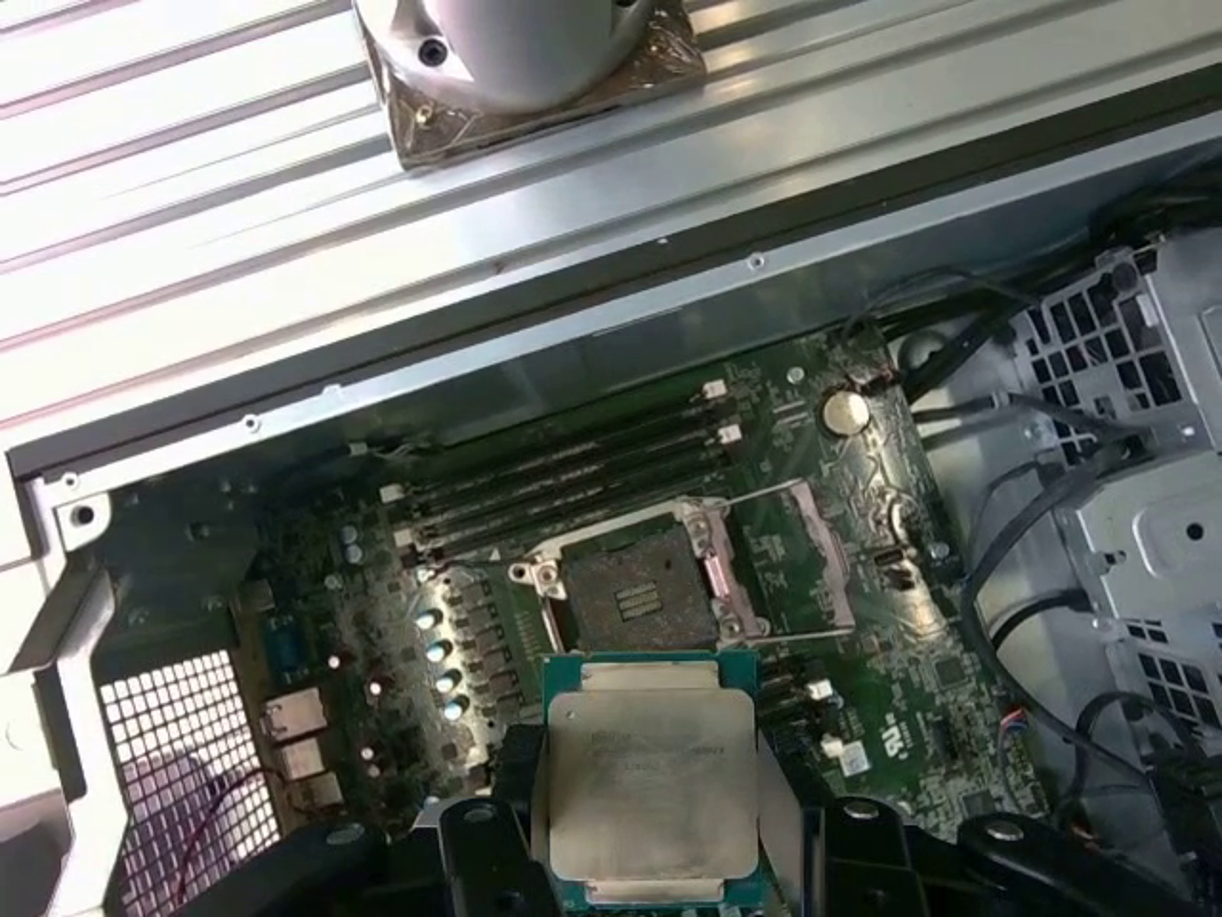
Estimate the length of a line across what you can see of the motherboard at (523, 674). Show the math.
Real span ≈ 30.1 cm
Opposite edges: (272, 736), (959, 567)
Span in pixels = √((959 - 272)² + (736 - 567)²) = 707 px
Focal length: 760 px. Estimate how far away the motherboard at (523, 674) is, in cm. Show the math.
Distance from the camera = focal length · real span / span in pixels = 760 · 30.1 / 707 = 32.4 cm
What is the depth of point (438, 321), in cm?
19.9
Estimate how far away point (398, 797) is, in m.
0.329
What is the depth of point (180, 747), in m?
0.256
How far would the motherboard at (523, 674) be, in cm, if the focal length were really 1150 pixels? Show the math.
Distance from the camera = focal length · real span / span in pixels = 1150 · 30.1 / 707 = 49.0 cm
